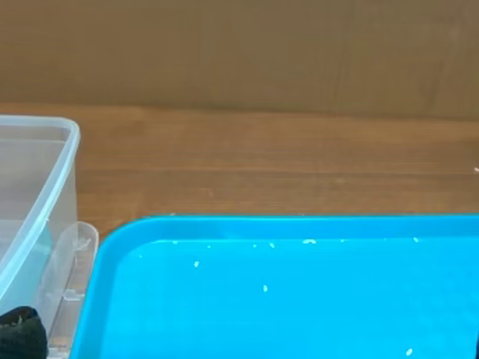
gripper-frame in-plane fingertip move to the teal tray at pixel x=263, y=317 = right by 0.1 cm; down by 15.3 cm
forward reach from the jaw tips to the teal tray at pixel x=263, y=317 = 16.4 cm
